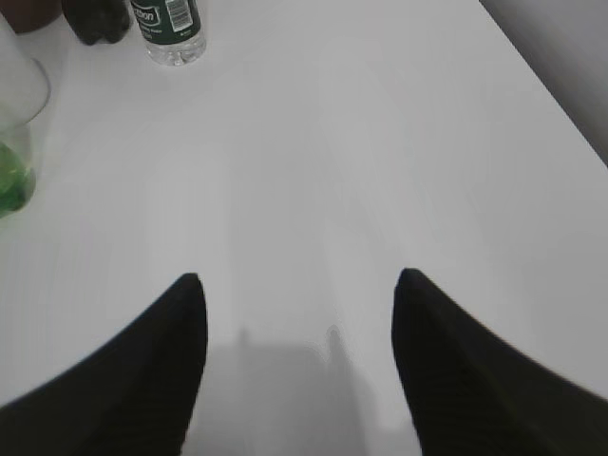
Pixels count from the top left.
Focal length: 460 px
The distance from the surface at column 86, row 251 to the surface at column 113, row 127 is 124 mm.
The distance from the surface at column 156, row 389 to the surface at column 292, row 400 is 198 mm.
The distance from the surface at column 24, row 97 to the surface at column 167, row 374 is 400 mm.
